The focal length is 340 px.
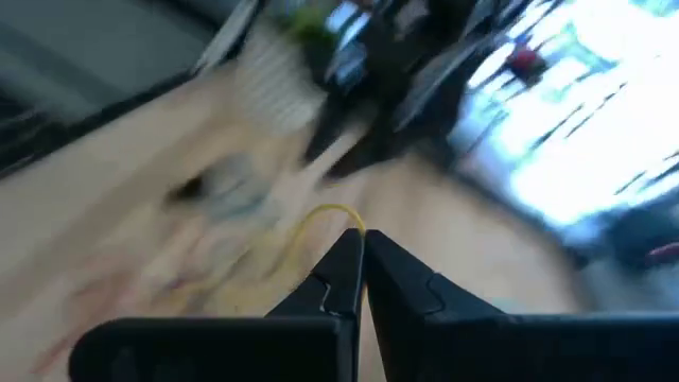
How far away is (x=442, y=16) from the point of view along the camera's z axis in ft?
0.912

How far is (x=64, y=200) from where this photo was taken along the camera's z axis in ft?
0.967

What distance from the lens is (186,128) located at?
0.426m

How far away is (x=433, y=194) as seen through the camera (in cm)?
60.6

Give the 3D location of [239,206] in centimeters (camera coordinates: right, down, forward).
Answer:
(-10.9, 2.0, 38.1)

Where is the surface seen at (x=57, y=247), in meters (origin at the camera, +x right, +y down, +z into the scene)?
(-0.218, 0.046, 0.267)

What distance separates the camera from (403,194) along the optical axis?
56.0 cm

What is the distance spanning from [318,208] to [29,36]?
1.938 metres

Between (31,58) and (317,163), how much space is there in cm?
171.4

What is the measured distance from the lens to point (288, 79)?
0.465 m

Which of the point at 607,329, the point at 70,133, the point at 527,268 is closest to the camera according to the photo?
the point at 607,329

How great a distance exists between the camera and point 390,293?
78 millimetres

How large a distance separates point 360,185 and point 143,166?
28.6cm

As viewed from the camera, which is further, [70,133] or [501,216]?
[501,216]

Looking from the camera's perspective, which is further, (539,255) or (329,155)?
(539,255)

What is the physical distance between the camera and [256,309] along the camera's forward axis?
30.9 centimetres

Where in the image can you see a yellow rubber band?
[330,207]

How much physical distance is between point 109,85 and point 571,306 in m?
1.901
